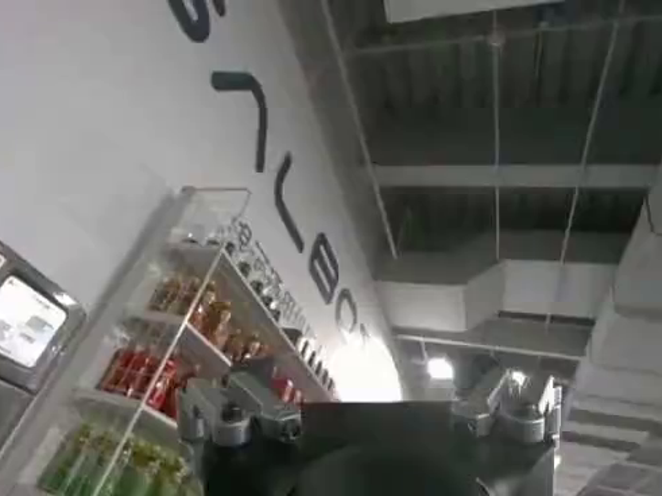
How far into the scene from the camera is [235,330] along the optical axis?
2.202 m

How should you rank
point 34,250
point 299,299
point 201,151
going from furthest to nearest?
point 299,299
point 201,151
point 34,250

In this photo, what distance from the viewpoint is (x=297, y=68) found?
3.105 metres

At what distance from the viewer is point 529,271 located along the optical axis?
4.851 meters

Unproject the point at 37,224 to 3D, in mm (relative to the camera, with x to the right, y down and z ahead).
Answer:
(-957, -77, 1471)

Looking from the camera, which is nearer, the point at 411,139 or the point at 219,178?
the point at 219,178

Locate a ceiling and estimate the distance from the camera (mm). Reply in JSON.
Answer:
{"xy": [541, 136], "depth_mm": 3752}

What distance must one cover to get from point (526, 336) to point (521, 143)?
2.830m

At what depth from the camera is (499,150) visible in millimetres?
3813

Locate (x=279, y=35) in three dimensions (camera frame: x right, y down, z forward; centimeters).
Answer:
(-32.4, -134.7, 286.4)

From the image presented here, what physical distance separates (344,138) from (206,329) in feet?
8.567

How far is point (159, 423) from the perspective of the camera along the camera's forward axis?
5.168ft

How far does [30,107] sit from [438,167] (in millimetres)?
3198

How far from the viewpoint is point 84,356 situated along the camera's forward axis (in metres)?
1.604

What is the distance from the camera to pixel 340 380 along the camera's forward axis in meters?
4.284

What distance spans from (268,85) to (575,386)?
17.734 feet

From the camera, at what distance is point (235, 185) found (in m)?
2.506

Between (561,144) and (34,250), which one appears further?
(561,144)
